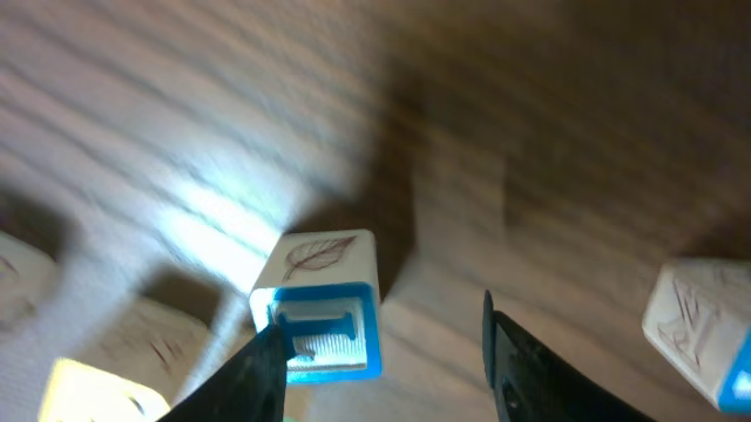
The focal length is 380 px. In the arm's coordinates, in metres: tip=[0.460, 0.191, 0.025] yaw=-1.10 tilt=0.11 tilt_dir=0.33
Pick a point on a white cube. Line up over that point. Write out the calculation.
White cube: pixel (697, 317)
Going straight down, the gripper lands at: (370, 348)
Gap right in the picture ≈ 0.094 m
Gap up in the picture ≈ 0.000 m
Picture right, in the arm's axes = (cos(yaw), sin(yaw)) = (cos(-1.10), sin(-1.10)) = (0.454, -0.891)
Picture up, in the arm's axes = (-sin(yaw), cos(yaw)) = (0.891, 0.454)
Move = gap right · picture right + gap up · picture up = 0.094 · (0.454, -0.891) + 0.000 · (0.891, 0.454) = (0.043, -0.084) m
Target = tip + move = (0.460, 0.191) + (0.043, -0.084) = (0.503, 0.107) m
Length of the move = √(0.043² + (-0.084)²) = 0.094 m
Lined up before moving (within 0.02 m)? 0.094 ≥ 0.02, so no
